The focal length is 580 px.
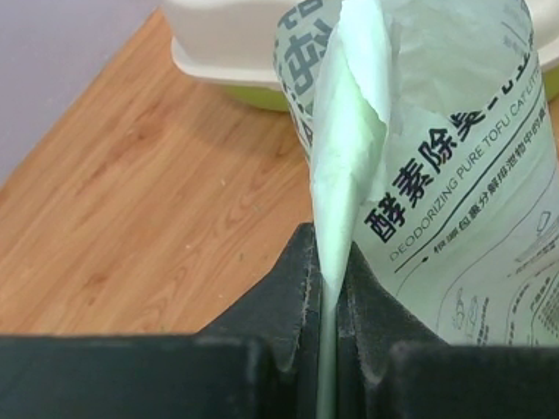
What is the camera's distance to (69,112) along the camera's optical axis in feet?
2.304

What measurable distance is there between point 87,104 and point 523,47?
0.603 meters

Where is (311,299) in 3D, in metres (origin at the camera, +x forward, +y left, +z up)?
(0.098, -0.006, -0.015)

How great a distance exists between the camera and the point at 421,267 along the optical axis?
0.177m

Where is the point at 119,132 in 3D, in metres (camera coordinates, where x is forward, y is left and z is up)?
(0.635, 0.172, 0.084)

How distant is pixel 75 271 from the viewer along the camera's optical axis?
1.831 ft

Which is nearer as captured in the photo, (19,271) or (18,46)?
(19,271)

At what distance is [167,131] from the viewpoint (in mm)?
596

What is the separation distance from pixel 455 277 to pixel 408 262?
0.098 ft

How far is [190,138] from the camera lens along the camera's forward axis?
57.5cm

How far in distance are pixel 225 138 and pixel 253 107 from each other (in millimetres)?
40

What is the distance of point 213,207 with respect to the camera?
513 millimetres

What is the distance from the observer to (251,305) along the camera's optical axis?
95mm

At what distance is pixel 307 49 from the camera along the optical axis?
0.214 metres

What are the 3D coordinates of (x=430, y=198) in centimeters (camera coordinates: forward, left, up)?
(16.9, -4.5, 0.3)

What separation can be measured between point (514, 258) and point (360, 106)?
0.120 m

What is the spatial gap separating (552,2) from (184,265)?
1.130 ft

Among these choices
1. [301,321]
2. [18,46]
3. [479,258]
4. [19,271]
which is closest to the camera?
[301,321]

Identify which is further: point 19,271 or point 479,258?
point 19,271

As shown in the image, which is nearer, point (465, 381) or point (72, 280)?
point (465, 381)

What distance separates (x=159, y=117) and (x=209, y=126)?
0.076 meters

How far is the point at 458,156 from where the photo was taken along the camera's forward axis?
0.563 ft

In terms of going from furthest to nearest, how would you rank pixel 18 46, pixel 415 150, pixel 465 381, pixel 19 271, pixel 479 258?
pixel 18 46 → pixel 19 271 → pixel 479 258 → pixel 415 150 → pixel 465 381
